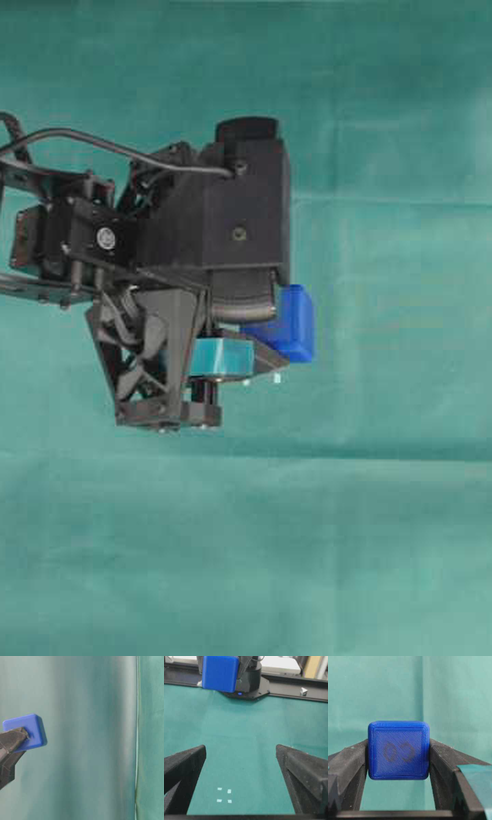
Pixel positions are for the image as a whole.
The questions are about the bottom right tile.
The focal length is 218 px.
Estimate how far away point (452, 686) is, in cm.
45.3
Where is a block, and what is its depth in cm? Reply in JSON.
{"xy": [398, 750], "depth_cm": 14.6}
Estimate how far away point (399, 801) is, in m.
0.411
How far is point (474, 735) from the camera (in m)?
0.442
